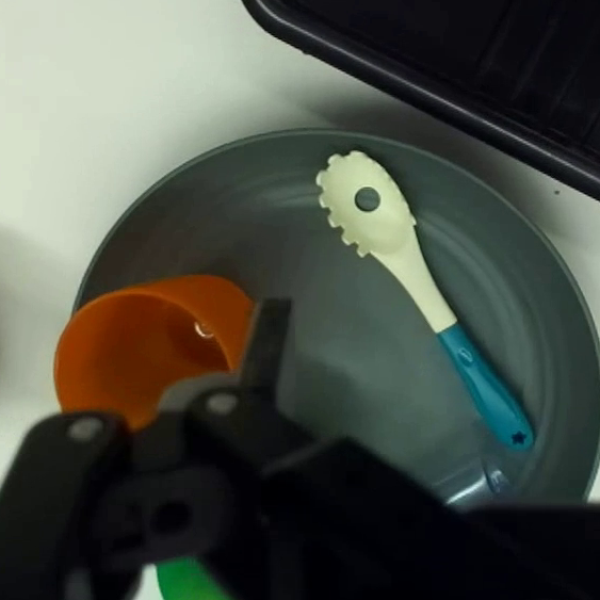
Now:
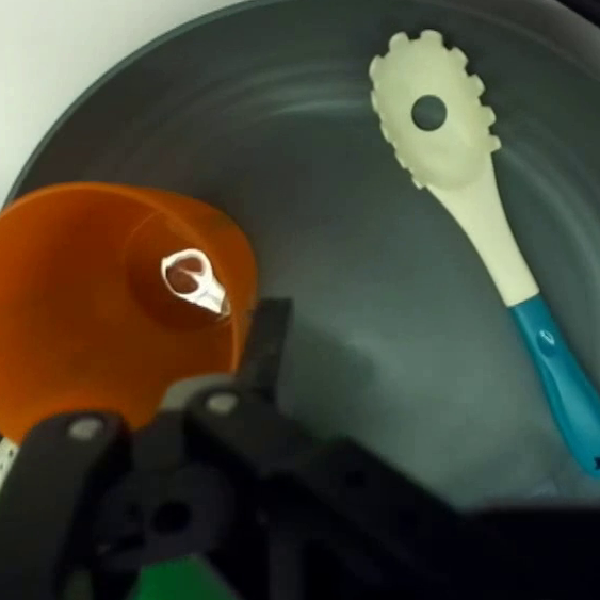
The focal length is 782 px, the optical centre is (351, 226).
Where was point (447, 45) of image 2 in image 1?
[369, 157]
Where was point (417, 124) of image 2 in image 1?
[359, 207]
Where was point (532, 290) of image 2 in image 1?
[452, 320]
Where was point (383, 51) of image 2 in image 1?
[325, 166]
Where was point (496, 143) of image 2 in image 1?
[413, 219]
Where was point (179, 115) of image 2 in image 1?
[192, 217]
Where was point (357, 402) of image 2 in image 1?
[340, 406]
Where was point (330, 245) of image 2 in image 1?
[309, 296]
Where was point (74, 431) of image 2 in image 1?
on the gripper
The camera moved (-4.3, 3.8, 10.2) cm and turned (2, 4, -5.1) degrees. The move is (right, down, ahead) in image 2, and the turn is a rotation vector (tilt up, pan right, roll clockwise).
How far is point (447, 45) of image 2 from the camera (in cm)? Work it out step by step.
Same point in image 1: (369, 157)
Lens distortion: small
Corrected for the turn = (369, 157) rotated by (-2, -4, 5.1) degrees = (319, 184)
Disparity in y = 184 − 45 = 139 px
Pixels from centre = 184 − 226 = -42 px
Depth = (focal length × move down − pixels from centre × move ahead) ÷ disparity = (782 × 3.8 − (-42) × 10.2) ÷ 139 = (2971.6 − (-428.4)) ÷ 139 = 3400 ÷ 139 = 24.5 cm
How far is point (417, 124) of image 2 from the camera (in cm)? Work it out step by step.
Same point in image 1: (359, 207)
Lens distortion: small
Corrected for the turn = (359, 207) rotated by (-2, -4, 5.1) degrees = (305, 233)
Disparity in x = 305 − 417 = -112 px
Pixels from centre = 305 − 351 = -46 px
Depth = (focal length × move right − pixels from centre × move ahead) ÷ disparity = (782 × (-4.3) − (-46) × 10.2) ÷ (-112) = (-3362.6 − (-469.2)) ÷ (-112) = -2893.4 ÷ (-112) = 25.8 cm
